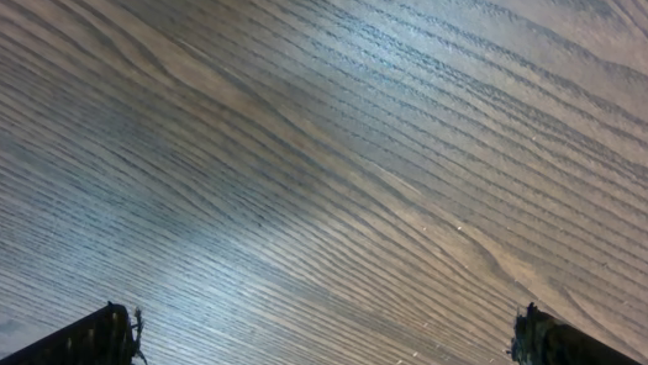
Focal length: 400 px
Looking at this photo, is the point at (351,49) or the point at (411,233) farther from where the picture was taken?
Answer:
The point at (411,233)
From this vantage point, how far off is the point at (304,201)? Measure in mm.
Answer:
Approximately 196mm
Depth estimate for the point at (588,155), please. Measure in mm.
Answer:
Approximately 206mm
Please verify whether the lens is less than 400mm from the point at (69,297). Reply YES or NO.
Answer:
YES
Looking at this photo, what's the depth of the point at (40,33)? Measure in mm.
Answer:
Approximately 157mm
